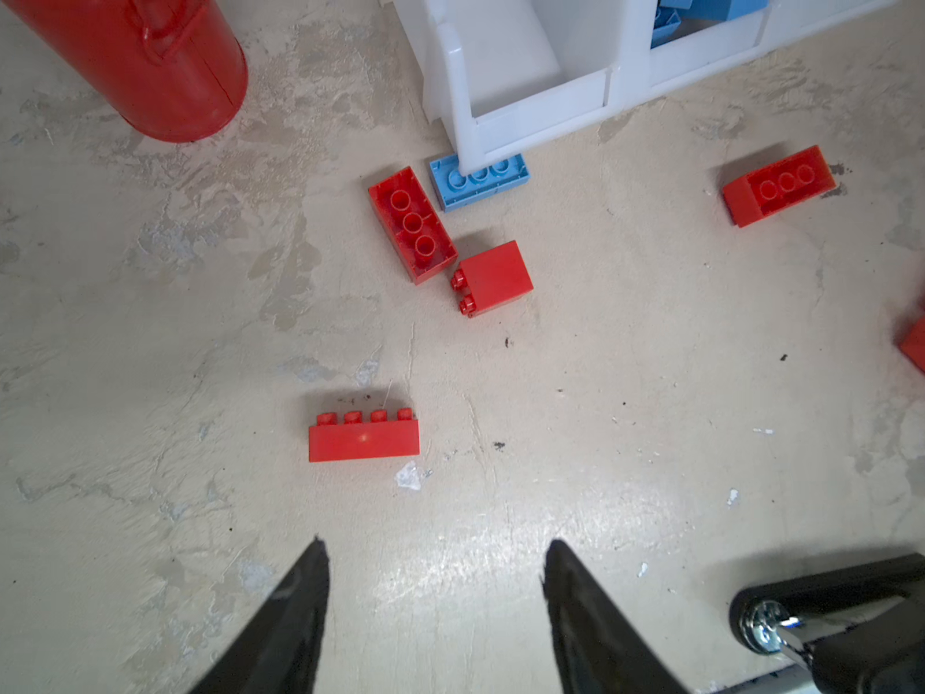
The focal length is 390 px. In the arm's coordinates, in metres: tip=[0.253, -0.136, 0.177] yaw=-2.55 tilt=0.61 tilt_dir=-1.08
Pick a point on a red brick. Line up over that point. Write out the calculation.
Red brick: pixel (364, 439)
Spot straight below the gripper: (414, 455)
Error right in the picture ~ -0.029 m
Error up in the picture ~ 0.014 m
Picture right, in the arm's axes = (cos(yaw), sin(yaw)) = (cos(-2.55), sin(-2.55)) = (-0.830, -0.558)
Picture up, in the arm's axes = (-sin(yaw), cos(yaw)) = (0.558, -0.830)
Move = error right * picture right + error up * picture up = -0.029 * (-0.830, -0.558) + 0.014 * (0.558, -0.830) = (0.032, 0.005) m
Target = tip + move = (0.253, -0.136) + (0.032, 0.005) = (0.285, -0.131) m
Length of the move = sqrt(0.032**2 + 0.005**2) = 0.032 m
Lined up before the move (within 0.02 m)? 0.032 >= 0.02, so no
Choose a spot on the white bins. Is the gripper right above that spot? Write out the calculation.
White bins: pixel (540, 114)
Spot straight below the gripper: (414, 455)
Error right in the picture ~ 0.078 m
Error up in the picture ~ 0.201 m
Picture right, in the arm's axes = (cos(yaw), sin(yaw)) = (cos(-2.55), sin(-2.55)) = (-0.830, -0.558)
Picture up, in the arm's axes = (-sin(yaw), cos(yaw)) = (0.558, -0.830)
Move = error right * picture right + error up * picture up = 0.078 * (-0.830, -0.558) + 0.201 * (0.558, -0.830) = (0.047, -0.210) m
Target = tip + move = (0.253, -0.136) + (0.047, -0.210) = (0.300, -0.346) m
Length of the move = sqrt(0.047**2 + (-0.210)**2) = 0.215 m
Lined up (within 0.02 m)? 0.215 >= 0.02, so no
